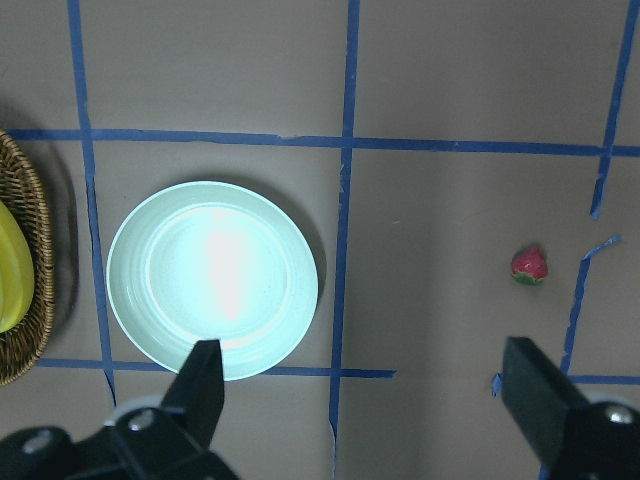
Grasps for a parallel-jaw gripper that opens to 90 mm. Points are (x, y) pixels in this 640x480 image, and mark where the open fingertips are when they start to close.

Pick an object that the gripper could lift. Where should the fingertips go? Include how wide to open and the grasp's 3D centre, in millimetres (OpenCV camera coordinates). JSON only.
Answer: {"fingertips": [[505, 285], [546, 242]], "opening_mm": 56, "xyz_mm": [190, 25, 450]}

